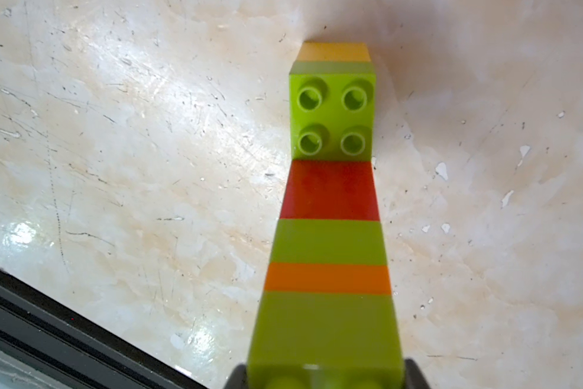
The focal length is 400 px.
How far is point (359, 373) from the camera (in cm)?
8.1
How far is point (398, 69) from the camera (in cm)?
19.9
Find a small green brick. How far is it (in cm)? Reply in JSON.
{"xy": [308, 239], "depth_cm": 11.3}
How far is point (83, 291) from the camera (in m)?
0.268
